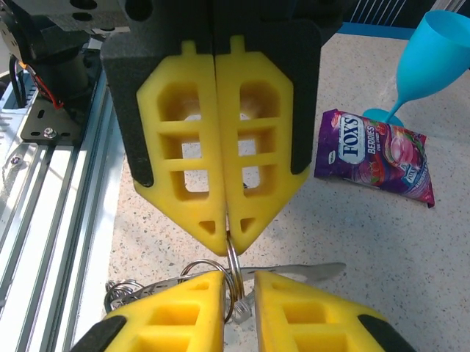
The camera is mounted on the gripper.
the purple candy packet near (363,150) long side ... 15.3cm
